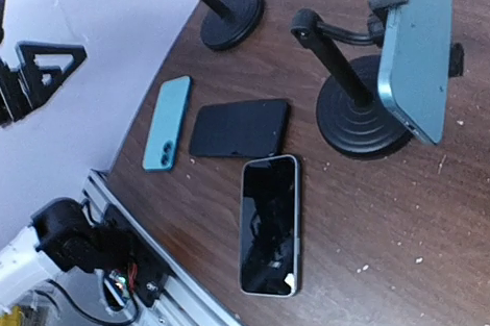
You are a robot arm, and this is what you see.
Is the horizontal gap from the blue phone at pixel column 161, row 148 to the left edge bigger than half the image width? no
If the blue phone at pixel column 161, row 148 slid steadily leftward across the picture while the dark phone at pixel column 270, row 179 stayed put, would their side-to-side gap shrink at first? no
